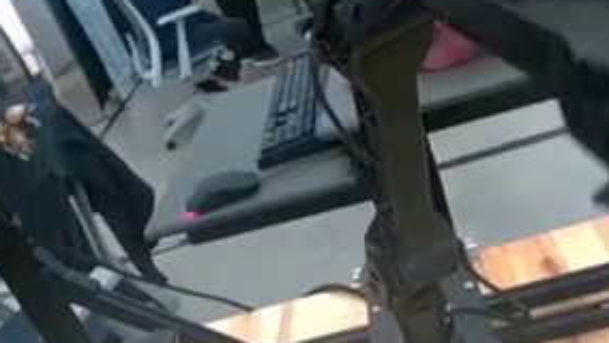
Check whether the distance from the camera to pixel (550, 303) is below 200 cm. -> yes
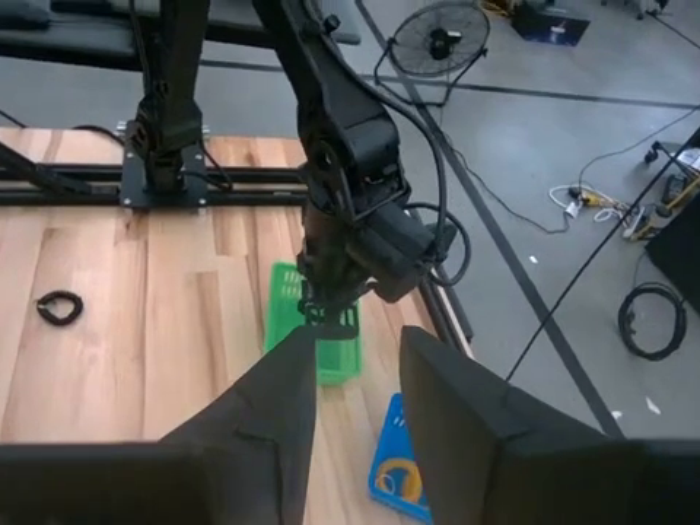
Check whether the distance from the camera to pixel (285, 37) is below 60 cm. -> yes
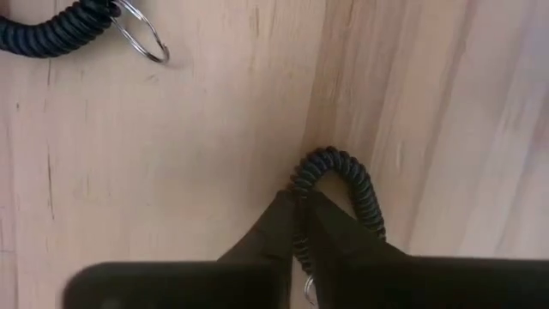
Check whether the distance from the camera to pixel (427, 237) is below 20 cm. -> yes
